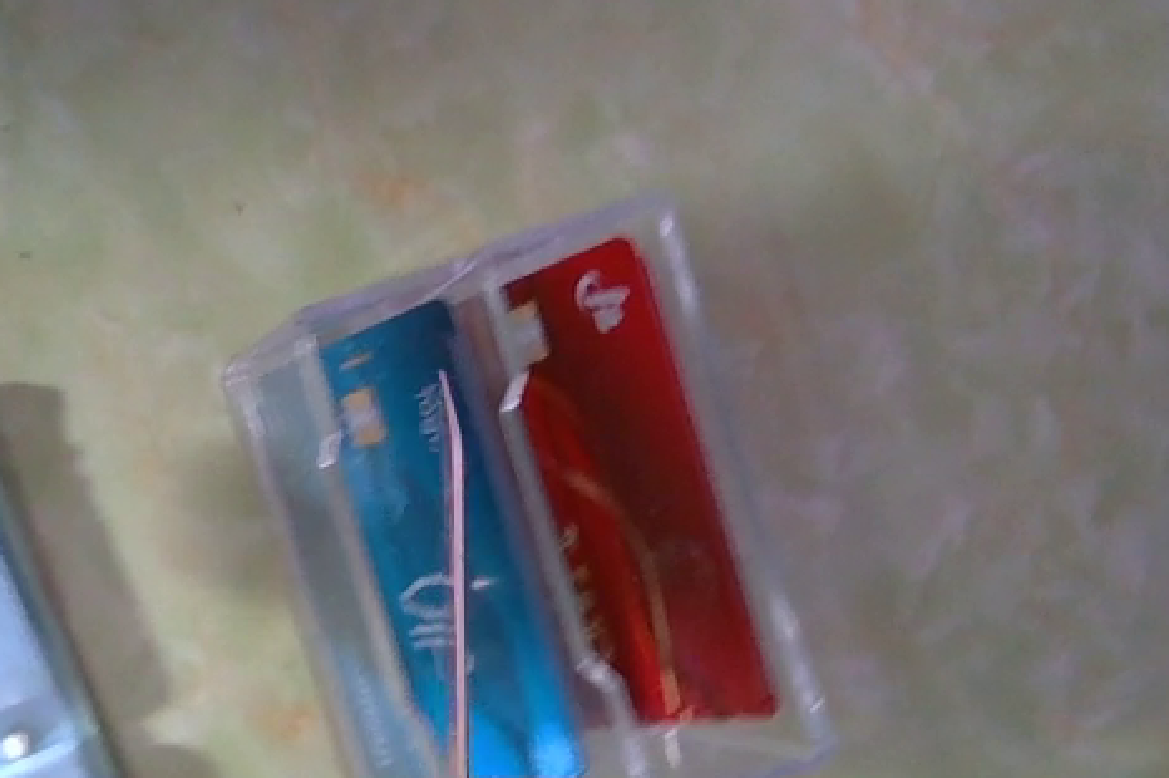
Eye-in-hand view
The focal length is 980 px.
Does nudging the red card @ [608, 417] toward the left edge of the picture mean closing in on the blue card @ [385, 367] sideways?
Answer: yes
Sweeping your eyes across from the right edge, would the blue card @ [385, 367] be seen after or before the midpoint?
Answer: after
